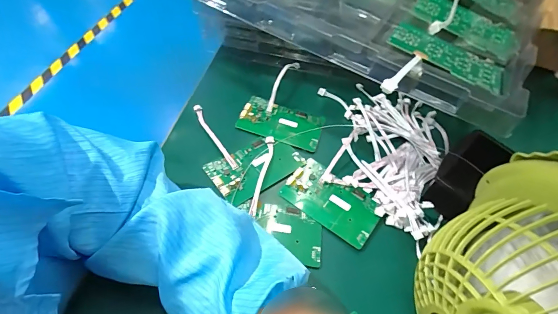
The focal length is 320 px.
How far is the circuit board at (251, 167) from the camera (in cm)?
46.9
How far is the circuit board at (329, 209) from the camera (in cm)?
44.7
